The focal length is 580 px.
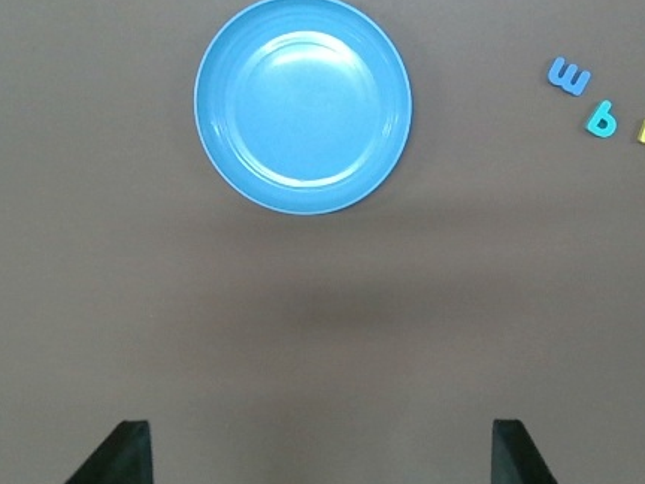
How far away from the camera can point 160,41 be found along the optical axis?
54.0cm

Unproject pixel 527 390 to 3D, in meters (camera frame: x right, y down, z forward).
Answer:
(0.217, 0.157, 0.605)

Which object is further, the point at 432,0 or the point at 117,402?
the point at 117,402

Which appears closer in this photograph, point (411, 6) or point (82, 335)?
point (411, 6)

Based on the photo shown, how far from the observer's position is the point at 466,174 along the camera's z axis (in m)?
0.549

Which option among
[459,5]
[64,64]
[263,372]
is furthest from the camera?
[263,372]

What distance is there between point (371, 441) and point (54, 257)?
38.4 cm

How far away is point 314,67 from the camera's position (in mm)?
529

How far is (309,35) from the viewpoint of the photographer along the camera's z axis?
521 millimetres

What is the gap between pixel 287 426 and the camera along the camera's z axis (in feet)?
2.097

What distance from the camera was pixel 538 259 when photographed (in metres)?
0.566

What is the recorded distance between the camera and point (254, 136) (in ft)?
1.802

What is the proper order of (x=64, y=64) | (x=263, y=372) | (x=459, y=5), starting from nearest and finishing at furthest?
(x=459, y=5) → (x=64, y=64) → (x=263, y=372)

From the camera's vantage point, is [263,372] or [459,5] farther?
[263,372]

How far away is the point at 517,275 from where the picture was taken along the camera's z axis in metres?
0.572

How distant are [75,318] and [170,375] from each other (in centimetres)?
11.5

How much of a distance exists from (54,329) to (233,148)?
0.917 ft

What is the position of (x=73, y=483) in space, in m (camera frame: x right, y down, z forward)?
(-0.051, 0.049, 0.124)

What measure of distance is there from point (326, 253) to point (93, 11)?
0.315 meters

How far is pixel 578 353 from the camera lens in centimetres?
58.9

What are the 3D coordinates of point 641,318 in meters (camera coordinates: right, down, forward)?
(0.326, 0.079, 0.573)

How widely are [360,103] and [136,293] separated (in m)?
0.300

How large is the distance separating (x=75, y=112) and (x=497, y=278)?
0.444 m
